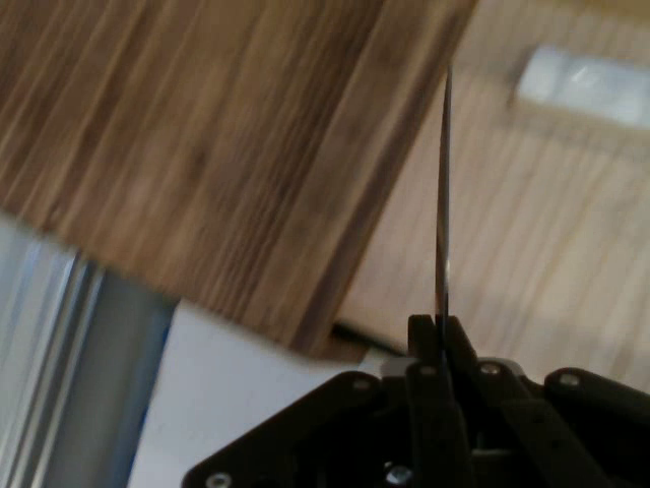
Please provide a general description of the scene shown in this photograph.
A black gripper at the bottom of the view holds a thin, upright blade-like object. Behind it are a dark brown piece of wood with visible grain and a paler wooden surface on which a whitish object rests. A white surface and a grey, metallic-looking strip appear at the lower left.

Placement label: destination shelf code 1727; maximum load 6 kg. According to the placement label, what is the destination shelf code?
1727

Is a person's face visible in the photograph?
No.

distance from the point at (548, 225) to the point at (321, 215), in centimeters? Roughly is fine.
Estimated: 19 centimetres.

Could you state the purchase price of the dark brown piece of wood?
The photo cannot show its price.

